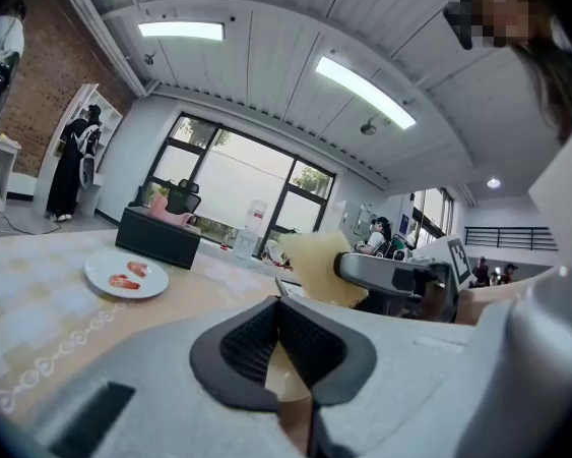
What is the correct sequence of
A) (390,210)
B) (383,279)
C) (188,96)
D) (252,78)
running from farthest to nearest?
(390,210) > (188,96) > (252,78) > (383,279)

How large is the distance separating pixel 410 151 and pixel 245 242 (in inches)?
121.41

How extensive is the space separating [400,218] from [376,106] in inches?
121.09

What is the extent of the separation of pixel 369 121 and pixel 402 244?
2.763 metres

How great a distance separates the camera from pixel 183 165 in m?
2.505

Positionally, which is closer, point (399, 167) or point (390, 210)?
point (399, 167)

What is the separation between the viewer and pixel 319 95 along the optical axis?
5.644 ft

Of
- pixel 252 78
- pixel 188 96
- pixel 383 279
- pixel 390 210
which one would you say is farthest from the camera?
pixel 390 210

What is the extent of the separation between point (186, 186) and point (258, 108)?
1922 millimetres

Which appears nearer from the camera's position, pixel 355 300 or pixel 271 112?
pixel 355 300

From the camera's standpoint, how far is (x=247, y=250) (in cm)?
223.1

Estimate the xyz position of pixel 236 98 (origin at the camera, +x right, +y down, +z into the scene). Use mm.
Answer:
(-884, -2383, 2178)

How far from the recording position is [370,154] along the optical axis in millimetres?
2567

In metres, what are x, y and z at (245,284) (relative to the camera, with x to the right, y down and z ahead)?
(-0.119, 0.165, 0.434)

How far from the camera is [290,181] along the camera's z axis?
9.958ft

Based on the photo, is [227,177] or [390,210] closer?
[227,177]

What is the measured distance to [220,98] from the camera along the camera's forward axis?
7.288ft

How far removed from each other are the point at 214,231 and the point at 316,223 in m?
2.037

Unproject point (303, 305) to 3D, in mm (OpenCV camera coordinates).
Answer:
(11, 49, 94)

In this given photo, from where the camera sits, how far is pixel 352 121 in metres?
2.000

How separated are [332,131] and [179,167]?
117.28 inches

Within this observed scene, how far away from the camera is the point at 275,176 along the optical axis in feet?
9.739

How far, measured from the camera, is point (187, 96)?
6.744ft
